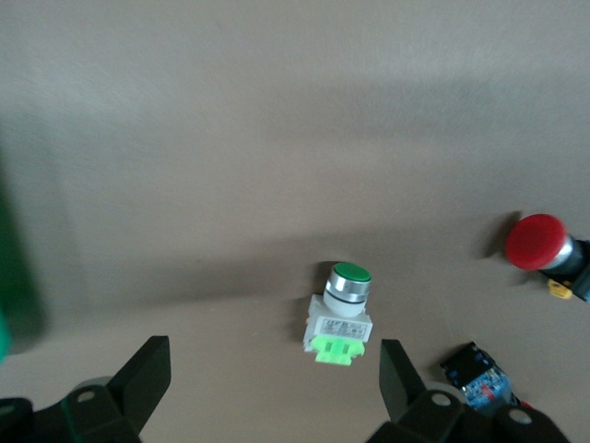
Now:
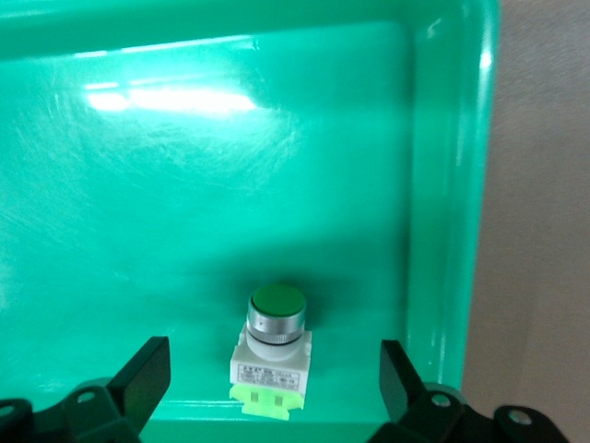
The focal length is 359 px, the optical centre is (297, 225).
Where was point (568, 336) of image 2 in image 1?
[102, 231]
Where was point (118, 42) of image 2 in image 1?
out of view
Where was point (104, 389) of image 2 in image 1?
on the gripper
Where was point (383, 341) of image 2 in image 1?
on the gripper
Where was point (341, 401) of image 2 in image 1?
out of view
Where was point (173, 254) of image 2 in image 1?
out of view
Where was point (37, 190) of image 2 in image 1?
out of view
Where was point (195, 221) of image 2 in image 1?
out of view
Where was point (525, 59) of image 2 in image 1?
out of view
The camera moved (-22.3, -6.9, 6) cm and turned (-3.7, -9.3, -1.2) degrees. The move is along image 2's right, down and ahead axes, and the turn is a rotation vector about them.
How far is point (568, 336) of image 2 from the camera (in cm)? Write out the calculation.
In image 1: (102, 231)
Lens distortion: small
With the camera's turn undone = (102, 231) rotated by (3.7, 9.3, 1.2) degrees = (172, 205)
Parallax in x = 172 - 568 = -396 px
Pixels from centre = 172 - 297 = -125 px
Depth = (focal length × move right - pixels from centre × move ahead) / parallax = (359 × (-22.3) - (-125) × 6) / (-396) = (-8005.7 - (-750)) / (-396) = -7255.7 / (-396) = 18.3 cm
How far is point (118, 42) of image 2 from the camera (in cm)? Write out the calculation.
In image 1: out of view, so can't triangulate
Depth ≈ 14.1 cm
